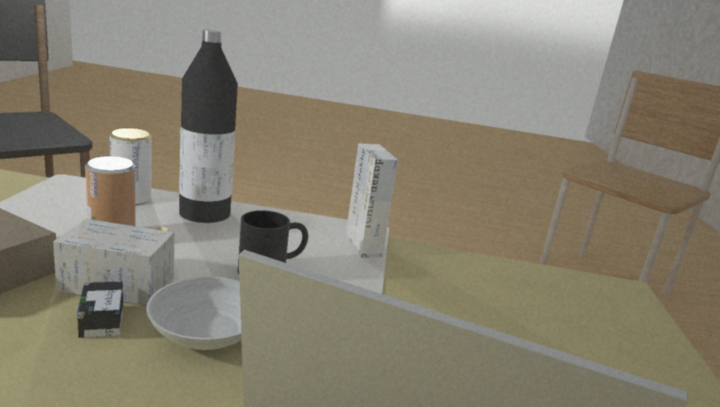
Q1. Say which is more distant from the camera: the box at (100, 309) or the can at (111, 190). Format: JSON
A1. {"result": "can"}

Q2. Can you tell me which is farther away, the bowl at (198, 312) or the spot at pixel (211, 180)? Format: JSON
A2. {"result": "spot at pixel (211, 180)"}

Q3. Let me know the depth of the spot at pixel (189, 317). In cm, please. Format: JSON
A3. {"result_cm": 68.6}

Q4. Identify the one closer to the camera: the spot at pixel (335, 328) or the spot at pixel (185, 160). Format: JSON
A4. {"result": "spot at pixel (335, 328)"}

